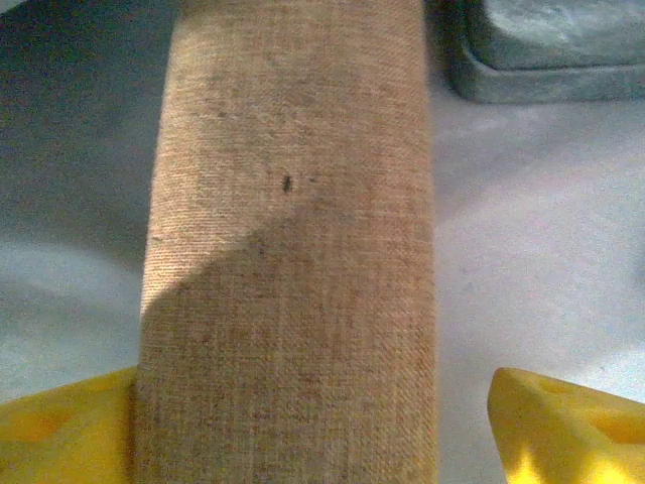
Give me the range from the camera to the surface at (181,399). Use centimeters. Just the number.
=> 7.3
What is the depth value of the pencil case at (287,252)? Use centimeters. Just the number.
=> 7.6
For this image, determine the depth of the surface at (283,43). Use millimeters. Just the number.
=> 84
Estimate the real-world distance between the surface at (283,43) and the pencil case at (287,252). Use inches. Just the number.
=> 1.8
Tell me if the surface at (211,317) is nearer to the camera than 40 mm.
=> No
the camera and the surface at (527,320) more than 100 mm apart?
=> Yes
